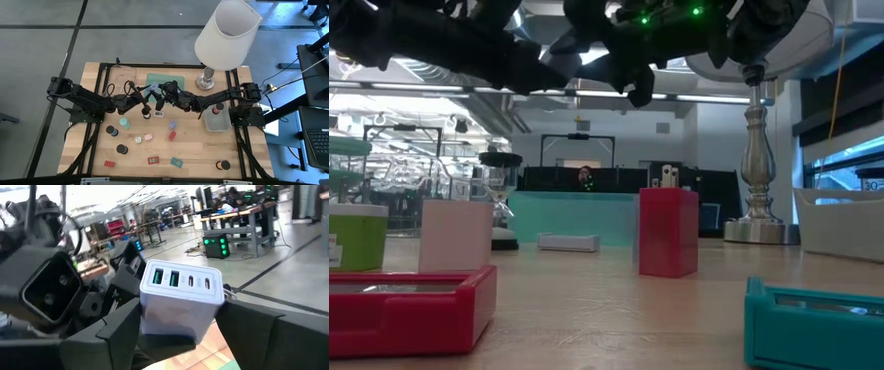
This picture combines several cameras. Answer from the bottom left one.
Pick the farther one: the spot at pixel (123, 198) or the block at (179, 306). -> the spot at pixel (123, 198)
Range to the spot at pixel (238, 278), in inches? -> 97.8 inches
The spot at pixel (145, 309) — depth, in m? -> 0.095 metres
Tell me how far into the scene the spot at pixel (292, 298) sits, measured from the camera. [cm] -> 176.2 centimetres
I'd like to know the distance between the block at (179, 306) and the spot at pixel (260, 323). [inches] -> 1.5 inches
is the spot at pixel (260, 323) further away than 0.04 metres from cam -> yes
